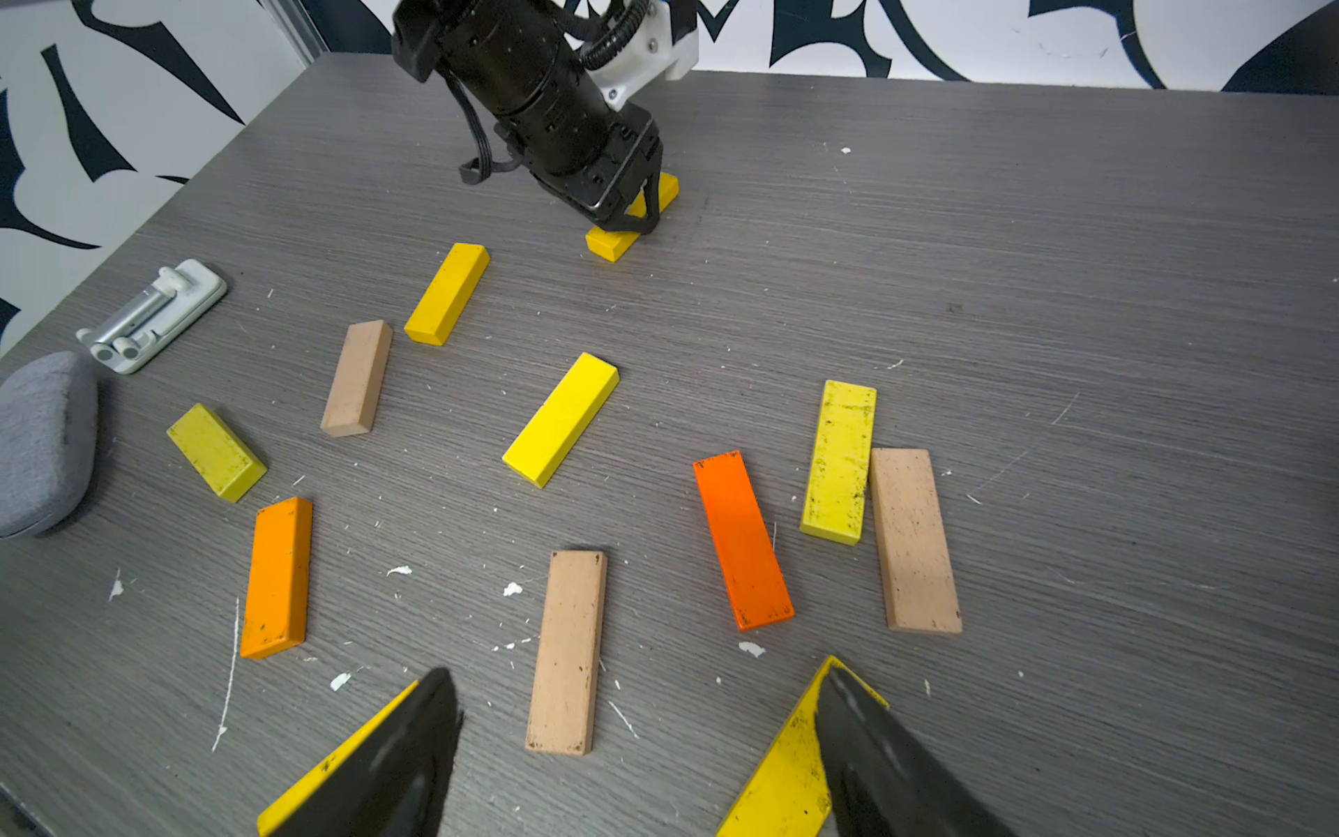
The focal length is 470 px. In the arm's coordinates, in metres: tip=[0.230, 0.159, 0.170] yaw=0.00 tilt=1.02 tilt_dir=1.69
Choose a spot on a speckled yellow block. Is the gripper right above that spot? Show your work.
Speckled yellow block: at (839, 469)
Where the gripper would land: (709, 713)
Gap right in the picture ≈ 0.079 m
Gap up in the picture ≈ 0.109 m
Picture right, in the arm's axes = (cos(yaw), sin(yaw)) = (cos(0.00), sin(0.00)) = (1.000, 0.000)
Picture up, in the arm's axes = (-sin(yaw), cos(yaw)) = (0.000, 1.000)
Move = gap right × picture right + gap up × picture up = 0.079 × (1.000, 0.000) + 0.109 × (0.000, 1.000) = (0.079, 0.109) m
New position = tip + move = (0.230, 0.159) + (0.079, 0.109) = (0.309, 0.268) m
Distance to move = √(0.079² + 0.109²) = 0.135 m
Lined up (within 0.02 m)? 0.135 ≥ 0.02, so no
